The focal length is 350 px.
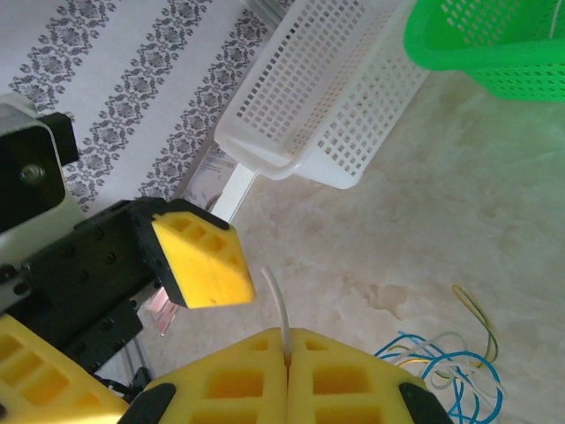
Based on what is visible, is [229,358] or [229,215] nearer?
[229,358]

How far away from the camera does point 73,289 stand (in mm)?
164

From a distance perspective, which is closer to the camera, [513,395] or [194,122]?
[513,395]

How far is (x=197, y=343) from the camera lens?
0.50 metres

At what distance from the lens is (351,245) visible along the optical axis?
36.7cm

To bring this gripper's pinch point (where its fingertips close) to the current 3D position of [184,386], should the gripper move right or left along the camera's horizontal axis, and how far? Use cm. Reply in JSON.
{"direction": "left", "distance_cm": 1.9}

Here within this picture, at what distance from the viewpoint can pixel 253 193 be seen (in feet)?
1.88

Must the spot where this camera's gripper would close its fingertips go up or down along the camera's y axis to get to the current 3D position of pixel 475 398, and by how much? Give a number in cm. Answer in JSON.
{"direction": "down", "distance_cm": 8.5}

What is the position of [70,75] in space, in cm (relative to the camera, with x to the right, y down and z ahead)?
(-38.6, -25.5, 62.5)

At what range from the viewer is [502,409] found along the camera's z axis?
21.4 cm

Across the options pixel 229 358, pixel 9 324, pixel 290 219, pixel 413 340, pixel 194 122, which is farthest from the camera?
pixel 194 122

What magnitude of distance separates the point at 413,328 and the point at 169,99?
65.2 cm

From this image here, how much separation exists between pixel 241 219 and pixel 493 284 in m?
0.39

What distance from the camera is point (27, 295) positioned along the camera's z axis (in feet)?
0.51

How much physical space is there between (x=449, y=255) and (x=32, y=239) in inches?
11.13

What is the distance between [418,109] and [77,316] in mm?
367

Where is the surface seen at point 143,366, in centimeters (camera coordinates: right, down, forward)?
(-23.4, 25.3, 58.0)

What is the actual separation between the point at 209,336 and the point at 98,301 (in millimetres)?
330

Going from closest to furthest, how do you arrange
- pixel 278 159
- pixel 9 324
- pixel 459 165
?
pixel 9 324, pixel 459 165, pixel 278 159

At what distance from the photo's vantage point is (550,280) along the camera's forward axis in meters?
0.23

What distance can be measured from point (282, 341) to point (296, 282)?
0.33 m

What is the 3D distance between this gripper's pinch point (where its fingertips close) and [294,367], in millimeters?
24

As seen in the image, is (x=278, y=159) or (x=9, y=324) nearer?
(x=9, y=324)

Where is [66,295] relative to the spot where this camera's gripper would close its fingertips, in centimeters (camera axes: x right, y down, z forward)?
(-10.2, 0.2, 6.8)

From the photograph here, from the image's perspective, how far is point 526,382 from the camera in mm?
212

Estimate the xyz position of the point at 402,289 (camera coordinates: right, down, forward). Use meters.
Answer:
(0.104, 0.064, 0.301)

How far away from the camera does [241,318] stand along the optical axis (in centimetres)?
44.9
